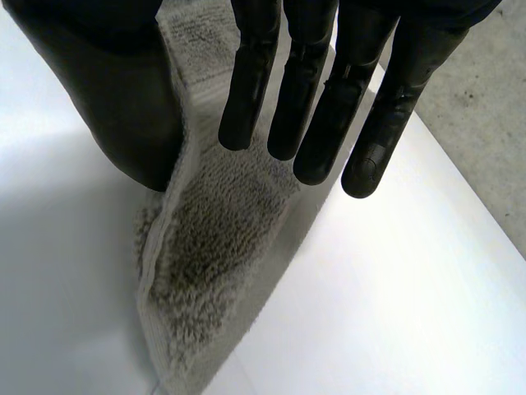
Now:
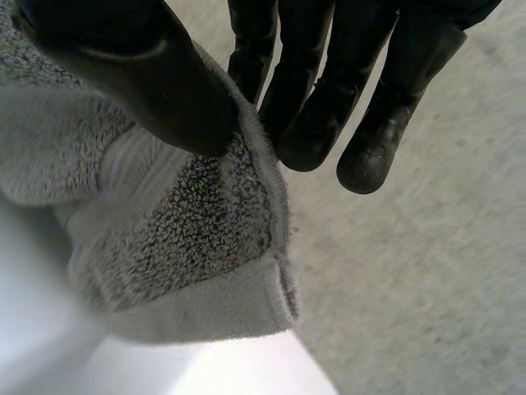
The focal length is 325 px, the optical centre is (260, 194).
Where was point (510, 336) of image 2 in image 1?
out of view
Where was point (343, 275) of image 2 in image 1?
out of view
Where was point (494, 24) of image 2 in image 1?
out of view
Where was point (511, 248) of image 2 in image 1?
out of view
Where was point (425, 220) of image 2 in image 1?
out of view
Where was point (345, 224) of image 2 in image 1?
out of view
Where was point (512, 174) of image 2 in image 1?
out of view
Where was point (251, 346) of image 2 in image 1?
[500, 278]
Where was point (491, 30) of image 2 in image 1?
out of view
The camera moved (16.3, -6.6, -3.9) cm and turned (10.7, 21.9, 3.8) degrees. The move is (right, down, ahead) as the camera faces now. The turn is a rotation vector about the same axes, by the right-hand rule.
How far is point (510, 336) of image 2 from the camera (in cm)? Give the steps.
In image 1: out of view, so can't triangulate
Depth ≈ 53.1 cm
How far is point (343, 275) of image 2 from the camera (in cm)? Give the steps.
In image 1: out of view, so can't triangulate
Depth ≈ 60.6 cm
